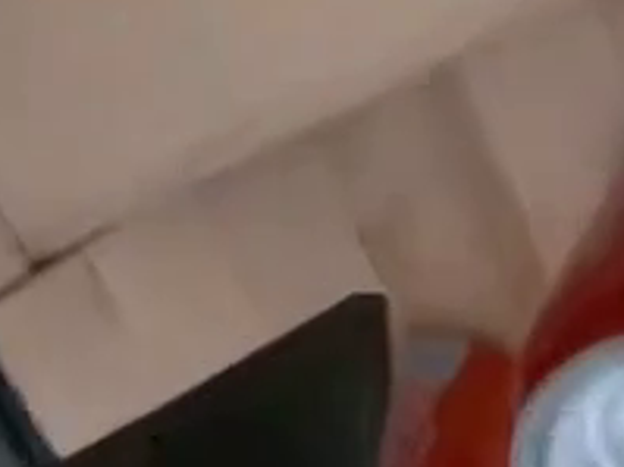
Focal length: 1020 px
1. How far does the camera sit from the point at <553, 318>?
(A) 0.08 metres
(B) 0.16 metres
(C) 0.04 metres
(B) 0.16 metres
2. I'd like the distance from the camera to the point at <233, 177>.
(A) 0.47 metres
(B) 0.31 metres
(B) 0.31 metres
3. How far away from the viewer does the point at <14, 311> sit?
(A) 0.37 metres
(B) 0.22 metres
(C) 0.13 metres
(D) 0.08 metres
(A) 0.37 metres
4. Distance of the point at <14, 311> relative to the point at <32, 145>?
(A) 0.03 metres
(B) 0.05 metres
(C) 0.20 metres
(D) 0.10 metres
(D) 0.10 metres
5. camera to the point at <362, 70> longer than camera to the point at <174, 318>?
(A) No
(B) Yes
(A) No
